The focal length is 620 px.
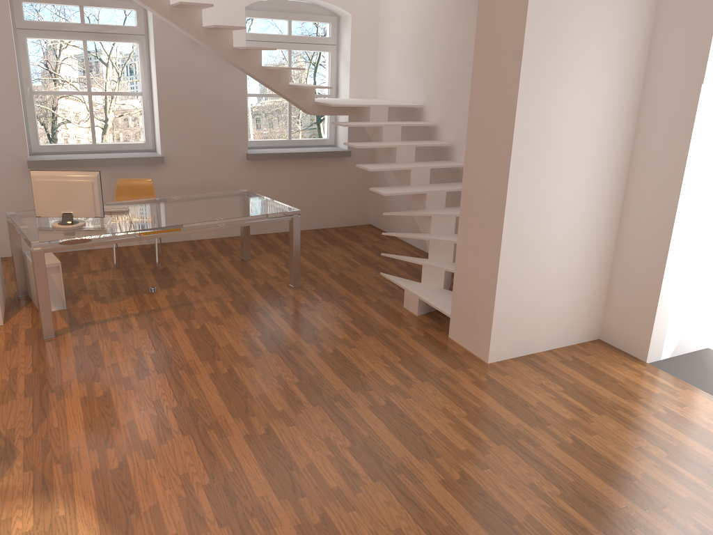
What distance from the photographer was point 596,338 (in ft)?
16.3

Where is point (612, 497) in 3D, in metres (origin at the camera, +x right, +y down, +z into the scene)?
(1.29, 1.16, 3.12)

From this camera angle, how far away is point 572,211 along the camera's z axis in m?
4.42

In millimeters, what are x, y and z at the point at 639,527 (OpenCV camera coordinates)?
(1338, 1229, 2919)

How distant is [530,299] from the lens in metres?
4.49

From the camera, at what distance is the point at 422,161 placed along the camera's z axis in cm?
634

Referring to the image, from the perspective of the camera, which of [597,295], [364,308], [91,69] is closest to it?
[597,295]

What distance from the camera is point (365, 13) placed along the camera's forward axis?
7414 mm

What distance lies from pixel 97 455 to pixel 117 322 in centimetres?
182

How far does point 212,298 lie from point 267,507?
9.34ft

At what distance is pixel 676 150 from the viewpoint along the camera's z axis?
419cm

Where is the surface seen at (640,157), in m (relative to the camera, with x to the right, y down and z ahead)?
(2.05, -0.79, 4.44)

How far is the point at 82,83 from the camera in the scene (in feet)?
26.7

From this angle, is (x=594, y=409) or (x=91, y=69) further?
(x=91, y=69)

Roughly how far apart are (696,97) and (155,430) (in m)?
3.97

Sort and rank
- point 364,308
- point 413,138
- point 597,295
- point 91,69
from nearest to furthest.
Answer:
point 597,295 < point 364,308 < point 413,138 < point 91,69

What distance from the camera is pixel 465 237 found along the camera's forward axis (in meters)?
4.57

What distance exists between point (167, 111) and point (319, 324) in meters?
3.26

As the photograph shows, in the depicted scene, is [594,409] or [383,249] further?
[383,249]

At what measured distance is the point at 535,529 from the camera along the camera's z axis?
2885mm

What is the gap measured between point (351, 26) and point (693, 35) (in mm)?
4292

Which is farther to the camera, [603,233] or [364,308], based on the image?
[364,308]

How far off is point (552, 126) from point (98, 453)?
3407 mm
